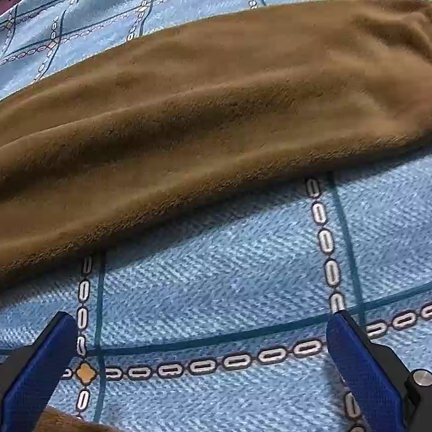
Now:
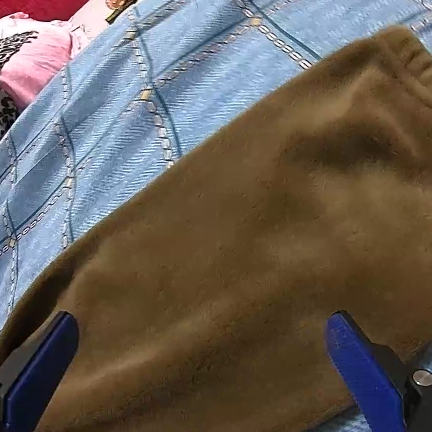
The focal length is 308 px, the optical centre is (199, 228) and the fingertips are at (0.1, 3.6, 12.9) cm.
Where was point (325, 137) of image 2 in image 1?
[382, 25]
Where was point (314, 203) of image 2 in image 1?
[367, 47]
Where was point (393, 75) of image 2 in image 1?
[431, 20]
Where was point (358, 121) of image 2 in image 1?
[404, 27]
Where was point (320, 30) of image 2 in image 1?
out of view
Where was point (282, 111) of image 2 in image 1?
[355, 6]
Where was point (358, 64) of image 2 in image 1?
[411, 8]
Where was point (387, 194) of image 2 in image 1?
[413, 61]
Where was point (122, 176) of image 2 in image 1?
[206, 9]
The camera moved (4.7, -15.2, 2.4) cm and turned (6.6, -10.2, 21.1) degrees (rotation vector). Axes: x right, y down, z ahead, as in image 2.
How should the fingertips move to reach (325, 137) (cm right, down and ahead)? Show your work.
In image 1: (382, 25)
Lens distortion: too large to triangulate
Depth ≈ 16.0 cm
Right of the camera ≈ 7.2 cm
Down from the camera ≈ -5.2 cm
From the fingertips = (right, down, depth) - fingertips = (7.2, -5.2, 16.0) - (0.1, 3.6, 12.9) = (7.1, -8.8, 3.1) cm
Is that point where the fingertips would close? no
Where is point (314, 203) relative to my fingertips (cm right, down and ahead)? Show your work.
In image 1: (367, 47)
Lens distortion: too large to triangulate
Depth ≈ 15.7 cm
Right of the camera ≈ 6.2 cm
Down from the camera ≈ -1.4 cm
From the fingertips = (right, down, depth) - fingertips = (6.2, -1.4, 15.7) - (0.1, 3.6, 12.9) = (6.1, -5.0, 2.8) cm
Is that point where the fingertips would close? no
